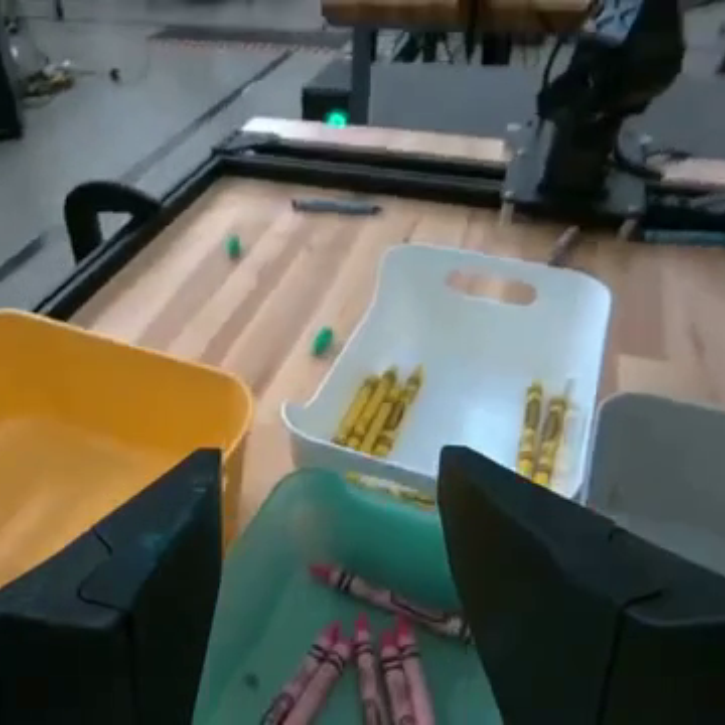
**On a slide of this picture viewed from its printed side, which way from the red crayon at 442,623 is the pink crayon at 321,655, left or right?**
left

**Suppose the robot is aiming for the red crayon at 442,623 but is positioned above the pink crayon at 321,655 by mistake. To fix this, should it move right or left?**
right

